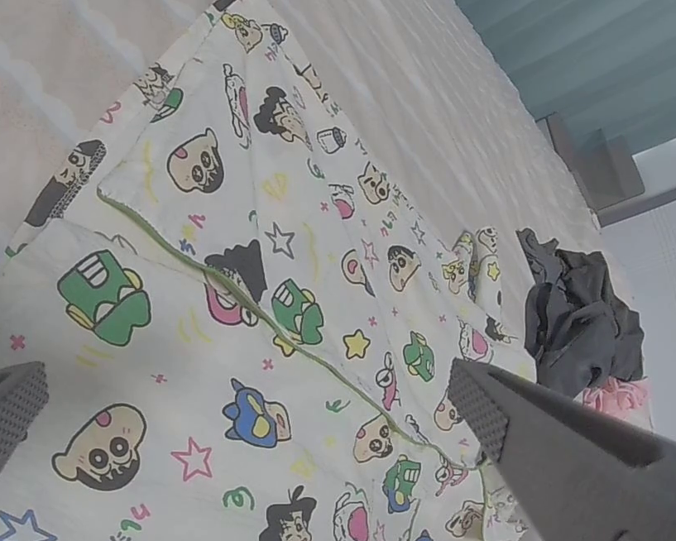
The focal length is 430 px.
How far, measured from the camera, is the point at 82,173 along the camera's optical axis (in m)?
0.200

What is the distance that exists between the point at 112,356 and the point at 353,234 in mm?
236

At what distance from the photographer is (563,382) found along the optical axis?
63.7 cm

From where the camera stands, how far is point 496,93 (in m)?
1.023

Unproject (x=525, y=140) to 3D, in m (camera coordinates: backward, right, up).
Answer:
(-1.095, 0.514, 0.323)

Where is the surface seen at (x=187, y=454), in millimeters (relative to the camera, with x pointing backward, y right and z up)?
(-221, -76, -103)

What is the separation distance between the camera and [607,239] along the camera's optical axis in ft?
5.424

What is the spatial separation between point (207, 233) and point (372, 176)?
8.57 inches

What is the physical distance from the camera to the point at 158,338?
0.208 m

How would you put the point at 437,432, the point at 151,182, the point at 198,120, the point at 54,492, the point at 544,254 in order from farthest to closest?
the point at 544,254
the point at 437,432
the point at 198,120
the point at 151,182
the point at 54,492

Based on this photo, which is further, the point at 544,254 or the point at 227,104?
the point at 544,254

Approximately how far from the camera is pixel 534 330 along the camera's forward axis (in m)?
0.714

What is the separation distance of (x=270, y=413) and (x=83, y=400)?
113 millimetres

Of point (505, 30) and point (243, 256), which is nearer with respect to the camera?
point (243, 256)

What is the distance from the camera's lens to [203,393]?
9.05 inches

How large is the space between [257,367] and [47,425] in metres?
0.122

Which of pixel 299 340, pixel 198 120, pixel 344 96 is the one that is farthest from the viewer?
pixel 344 96

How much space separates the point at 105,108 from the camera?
0.218m

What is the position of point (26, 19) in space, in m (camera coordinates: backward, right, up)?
(-0.180, -0.184, 0.143)

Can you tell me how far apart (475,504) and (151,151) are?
405mm

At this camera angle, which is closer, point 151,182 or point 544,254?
point 151,182

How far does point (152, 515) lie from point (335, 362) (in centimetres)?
15.4

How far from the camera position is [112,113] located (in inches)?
8.64
